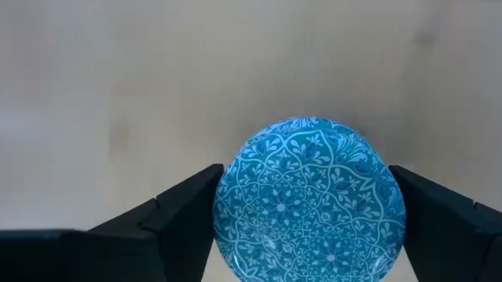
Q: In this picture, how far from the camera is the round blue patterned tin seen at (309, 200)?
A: 84 millimetres.
